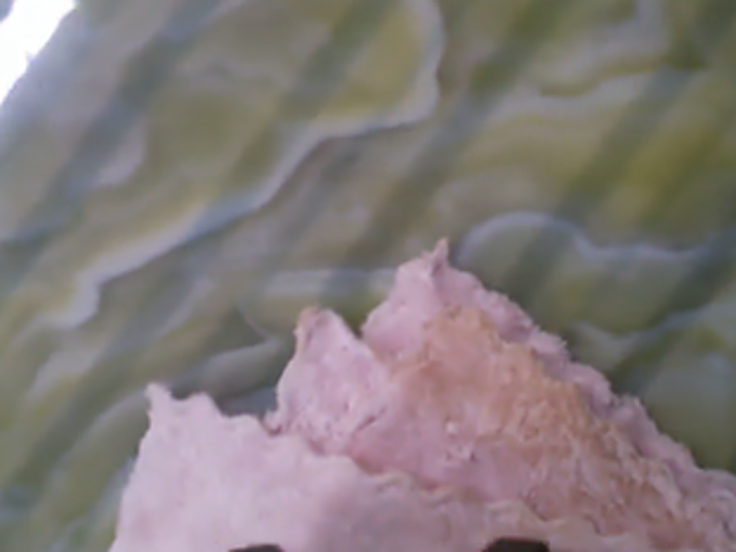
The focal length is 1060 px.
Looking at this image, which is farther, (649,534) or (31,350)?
(31,350)

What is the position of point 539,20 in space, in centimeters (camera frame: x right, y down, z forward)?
(4.8, -7.1, 29.4)

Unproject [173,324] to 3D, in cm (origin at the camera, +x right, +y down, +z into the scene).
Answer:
(-5.5, 1.4, 30.1)

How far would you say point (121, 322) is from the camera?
302 mm

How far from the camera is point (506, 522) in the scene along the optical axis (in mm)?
271

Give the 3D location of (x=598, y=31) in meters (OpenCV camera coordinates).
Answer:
(0.064, -0.068, 0.293)

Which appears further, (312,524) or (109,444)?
(109,444)

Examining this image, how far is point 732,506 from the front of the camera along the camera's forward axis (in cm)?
27.9

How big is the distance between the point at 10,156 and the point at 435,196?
0.393 feet

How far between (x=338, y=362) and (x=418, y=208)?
0.049 meters

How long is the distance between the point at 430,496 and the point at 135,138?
5.05 inches

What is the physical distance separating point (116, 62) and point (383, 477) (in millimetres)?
137

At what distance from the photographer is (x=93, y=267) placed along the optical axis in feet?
0.992

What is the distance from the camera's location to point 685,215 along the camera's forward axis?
0.293 meters

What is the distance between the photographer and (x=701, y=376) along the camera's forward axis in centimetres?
29.3

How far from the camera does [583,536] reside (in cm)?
27.0

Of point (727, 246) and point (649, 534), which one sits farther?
point (727, 246)

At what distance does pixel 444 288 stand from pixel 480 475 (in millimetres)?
50

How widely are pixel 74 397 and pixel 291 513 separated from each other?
0.239 ft

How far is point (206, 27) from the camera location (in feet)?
0.983

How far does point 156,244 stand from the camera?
11.86 inches
